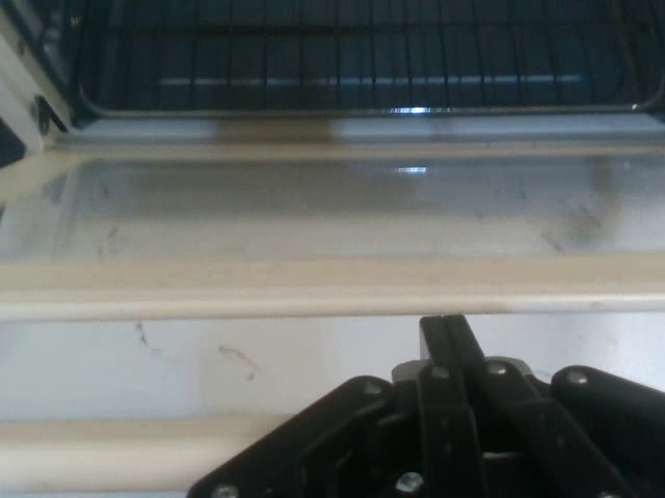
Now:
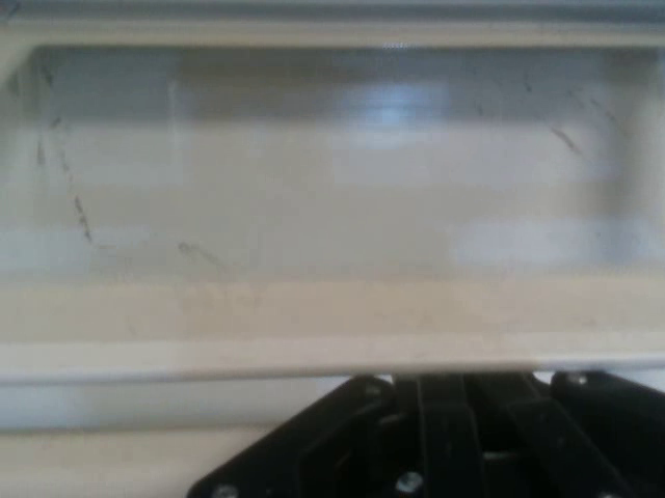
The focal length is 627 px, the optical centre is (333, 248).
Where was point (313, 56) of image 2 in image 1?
[333, 166]
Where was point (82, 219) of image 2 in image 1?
[137, 323]
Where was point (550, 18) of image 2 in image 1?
[541, 140]
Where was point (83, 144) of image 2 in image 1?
[136, 253]
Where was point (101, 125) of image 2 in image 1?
[151, 234]
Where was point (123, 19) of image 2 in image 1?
[170, 148]
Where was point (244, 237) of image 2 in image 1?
[274, 338]
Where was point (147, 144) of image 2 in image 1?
[190, 252]
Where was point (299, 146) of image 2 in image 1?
[321, 253]
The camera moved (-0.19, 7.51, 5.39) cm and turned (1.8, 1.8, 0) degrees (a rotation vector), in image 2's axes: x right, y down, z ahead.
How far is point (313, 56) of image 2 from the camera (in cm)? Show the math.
Match in image 1: (333, 166)
Lens distortion: small
Without the rotation = (333, 166) rotated by (-1.8, -1.8, 0) degrees = (313, 186)
Shift in y = 186 - 56 = 130 px
Pixels from centre = 186 - 248 = -62 px
Depth = (focal length * move down - pixels from centre * move ahead) / shift = (627 * 7.51 - (-62) * 5.39) / 130 = (4708.77 - (-334.18)) / 130 = 5042.95 / 130 = 38.8 cm
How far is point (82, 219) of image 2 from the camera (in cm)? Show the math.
Match in image 1: (137, 323)
Lens distortion: small
Without the rotation = (137, 323) rotated by (-1.8, -1.8, 0) degrees = (114, 344)
Shift in y = 344 - 219 = 125 px
Pixels from centre = 344 - 248 = 96 px
Depth = (focal length * move down - pixels from centre * move ahead) / shift = (627 * 7.51 - 96 * 5.39) / 125 = (4708.77 - 517.44) / 125 = 4191.33 / 125 = 33.5 cm
